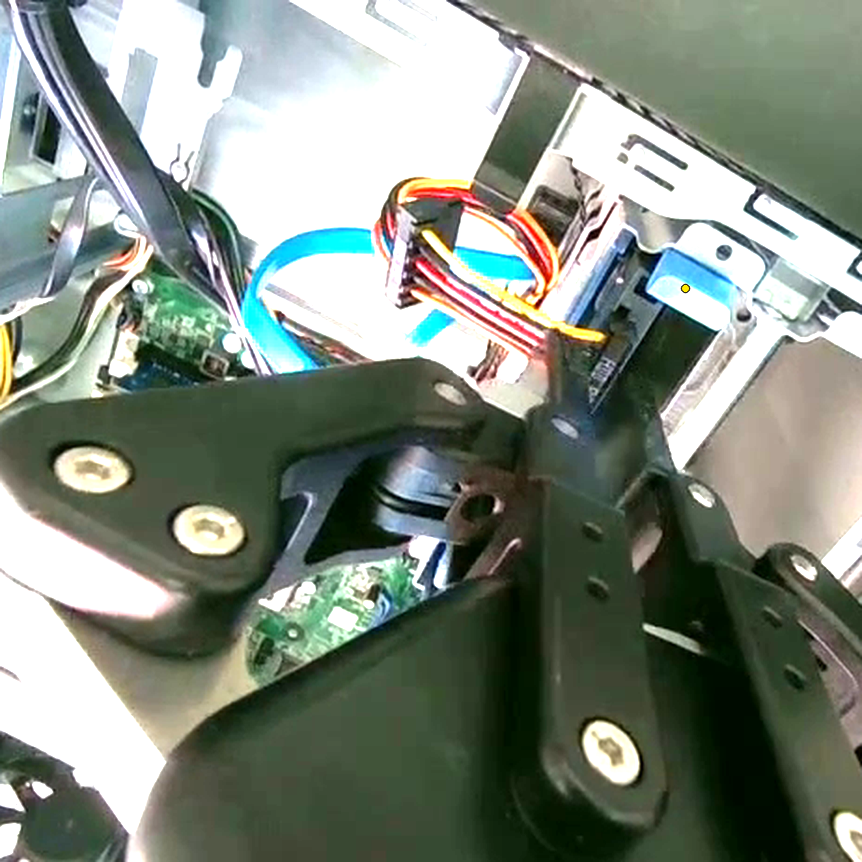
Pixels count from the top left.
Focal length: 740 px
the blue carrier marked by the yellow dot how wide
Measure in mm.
10 mm.
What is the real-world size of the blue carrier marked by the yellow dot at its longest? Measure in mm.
16 mm.
